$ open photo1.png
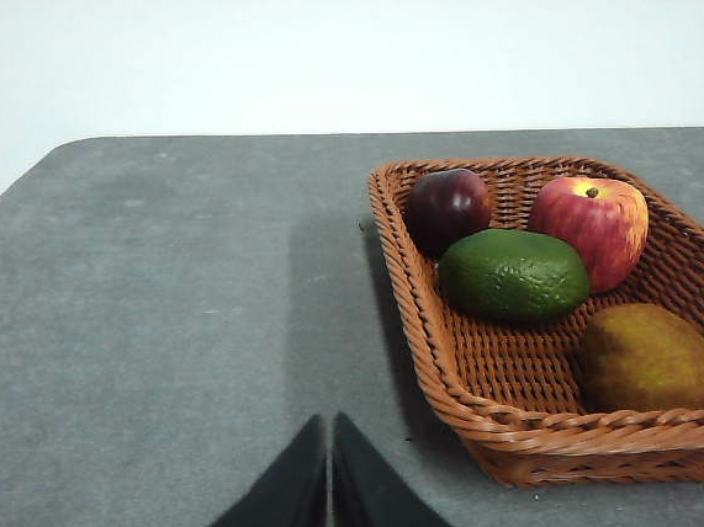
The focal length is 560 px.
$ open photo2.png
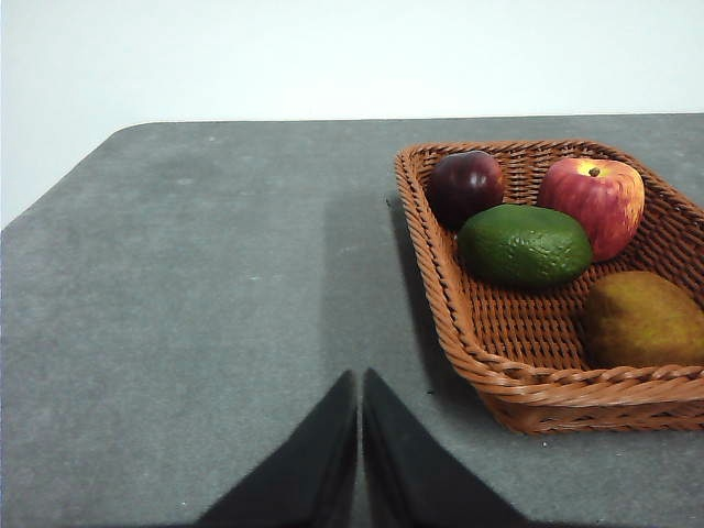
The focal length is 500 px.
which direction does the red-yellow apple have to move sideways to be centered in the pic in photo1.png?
left
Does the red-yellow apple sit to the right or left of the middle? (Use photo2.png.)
right
